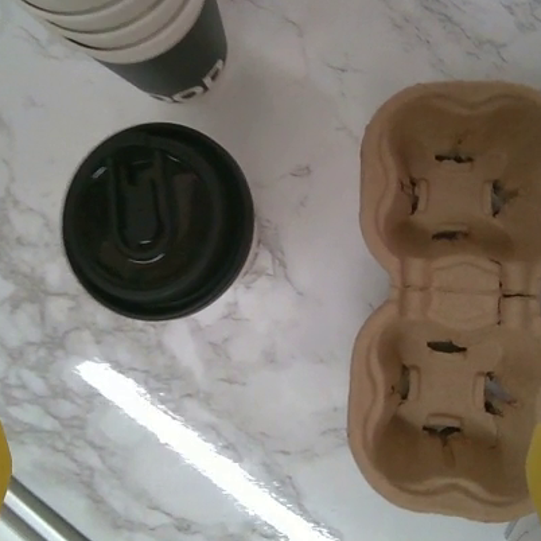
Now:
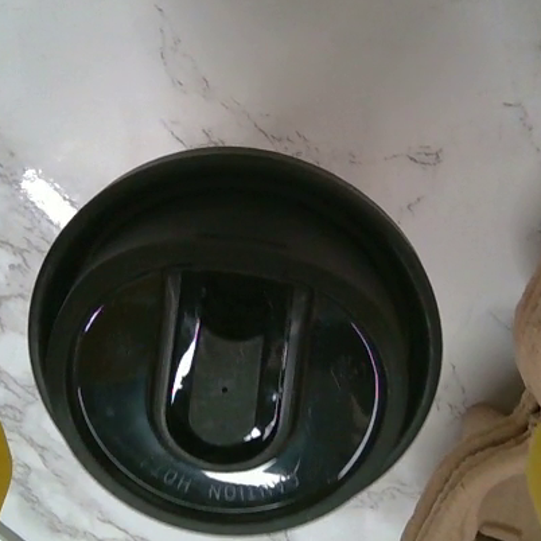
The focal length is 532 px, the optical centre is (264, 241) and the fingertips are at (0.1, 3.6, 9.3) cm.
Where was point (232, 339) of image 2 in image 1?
[137, 185]
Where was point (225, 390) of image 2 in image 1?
[140, 210]
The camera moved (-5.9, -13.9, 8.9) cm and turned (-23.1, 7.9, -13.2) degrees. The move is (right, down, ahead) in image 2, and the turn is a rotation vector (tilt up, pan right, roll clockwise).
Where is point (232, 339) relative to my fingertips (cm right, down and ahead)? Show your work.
Match in image 1: (137, 185)
Lens distortion: small
Without the rotation = (137, 185) rotated by (23.1, -7.9, 13.2) degrees = (77, -108)
Disparity in y = -108 - 339 = -447 px
Pixels from centre = -108 - 241 = -349 px
Depth = (focal length × move down - pixels from centre × move ahead) / disparity = (532 × (-13.9) - (-349) × 8.9) / (-447) = (-7394.8 - (-3106.1)) / (-447) = -4288.7 / (-447) = 9.6 cm
Right of the camera = (x - centre x) × depth / focal length = (232 - 264) × 9.6 / 532 = -0.6 cm
Down from the camera = (y - centre y) × depth / focal length = (339 - 241) × 9.6 / 532 = 1.8 cm
Offset = (right, down, depth) - fingertips = (-0.6, 1.8, 9.6) - (0.1, 3.6, 9.3) = (-0.7, -1.8, 0.3) cm
Between the fingers? maybe
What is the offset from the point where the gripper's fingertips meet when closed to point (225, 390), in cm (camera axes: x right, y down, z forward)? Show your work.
Match in image 1: (140, 210)
Lens distortion: small
Without the rotation = (140, 210) rotated by (23.1, -7.9, 13.2) degrees = (77, -73)
Disparity in y = -73 - 390 = -463 px
Pixels from centre = -73 - 241 = -314 px
Depth = (focal length × move down - pixels from centre × move ahead) / disparity = (532 × (-13.9) - (-314) × 8.9) / (-463) = (-7394.8 - (-2794.6)) / (-463) = -4600.2 / (-463) = 9.9 cm
Right of the camera = (x - centre x) × depth / focal length = (225 - 264) × 9.9 / 532 = -0.7 cm
Down from the camera = (y - centre y) × depth / focal length = (390 - 241) × 9.9 / 532 = 2.8 cm
Offset = (right, down, depth) - fingertips = (-0.7, 2.8, 9.9) - (0.1, 3.6, 9.3) = (-0.8, -0.8, 0.6) cm
Between the fingers? maybe
